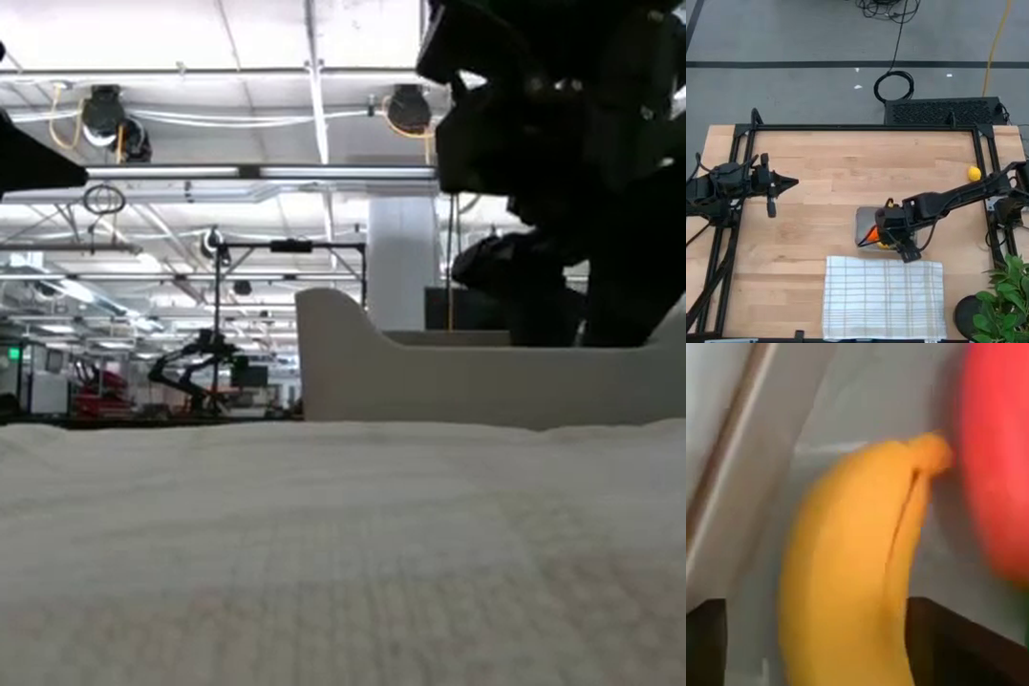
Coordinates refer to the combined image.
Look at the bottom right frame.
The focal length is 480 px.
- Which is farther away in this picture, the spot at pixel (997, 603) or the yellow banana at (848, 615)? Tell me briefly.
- The spot at pixel (997, 603) lies farther out.
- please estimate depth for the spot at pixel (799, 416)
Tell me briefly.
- 13.8 cm from the camera.
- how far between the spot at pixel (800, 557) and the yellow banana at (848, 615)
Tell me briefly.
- It's about 1.7 cm.
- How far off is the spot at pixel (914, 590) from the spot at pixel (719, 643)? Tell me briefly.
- approx 6.9 cm
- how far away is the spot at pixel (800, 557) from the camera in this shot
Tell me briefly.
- The camera is 10.8 cm from the spot at pixel (800, 557).
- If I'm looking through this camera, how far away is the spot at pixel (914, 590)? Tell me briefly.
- The depth is 14.3 cm.
